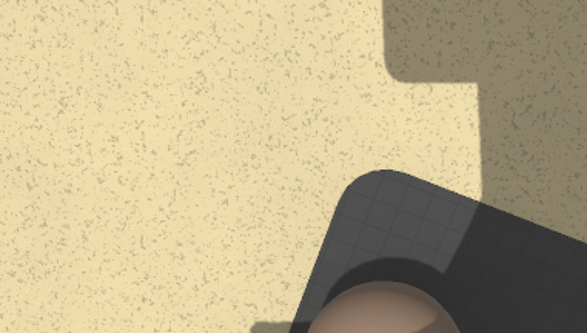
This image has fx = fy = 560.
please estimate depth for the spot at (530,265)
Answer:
18 centimeters.
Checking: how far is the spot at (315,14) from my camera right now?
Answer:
17 centimeters.
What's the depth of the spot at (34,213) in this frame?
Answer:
20 centimeters.
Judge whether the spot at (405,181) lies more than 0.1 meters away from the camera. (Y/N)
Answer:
Y.
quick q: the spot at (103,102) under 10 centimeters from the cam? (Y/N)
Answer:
N.
